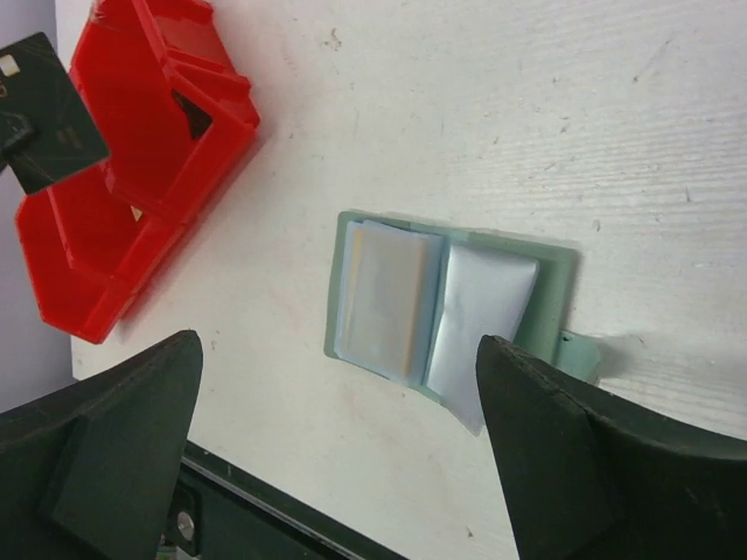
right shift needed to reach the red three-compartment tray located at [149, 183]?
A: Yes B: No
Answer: B: No
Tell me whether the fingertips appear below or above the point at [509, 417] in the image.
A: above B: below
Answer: A: above
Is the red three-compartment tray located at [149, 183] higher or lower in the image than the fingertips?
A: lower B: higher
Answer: B: higher
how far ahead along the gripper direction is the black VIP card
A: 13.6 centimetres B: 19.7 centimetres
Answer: B: 19.7 centimetres
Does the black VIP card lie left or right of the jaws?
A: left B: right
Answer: A: left
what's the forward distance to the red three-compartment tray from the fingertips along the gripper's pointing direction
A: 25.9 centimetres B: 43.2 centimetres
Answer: A: 25.9 centimetres
